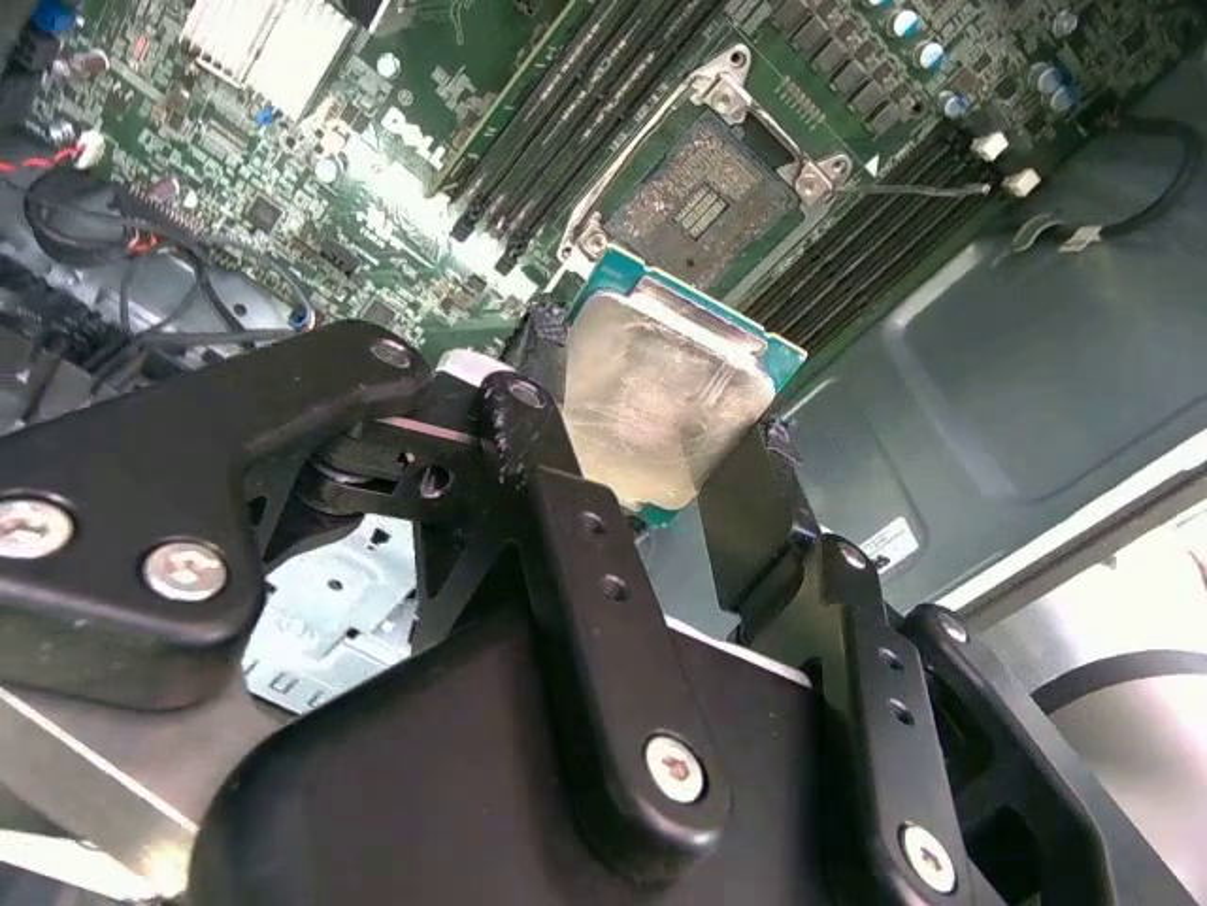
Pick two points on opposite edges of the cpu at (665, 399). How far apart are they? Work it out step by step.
True size ≈ 4.0 cm
Opposite edges: (566, 341), (735, 441)
Size in the image = sqrt((735 - 566)^2 + (441 - 341)^2) = 196 px
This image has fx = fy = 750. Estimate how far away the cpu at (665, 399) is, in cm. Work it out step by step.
Distance = focal length * true size / size in the image = 750 * 4.0 / 196 = 15.3 cm
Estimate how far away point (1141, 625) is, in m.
0.340
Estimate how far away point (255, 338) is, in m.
0.309
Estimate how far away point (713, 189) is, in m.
0.284
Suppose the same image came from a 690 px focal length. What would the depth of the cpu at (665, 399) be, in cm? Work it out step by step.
Distance = focal length * true size / size in the image = 690 * 4.0 / 196 = 14.1 cm
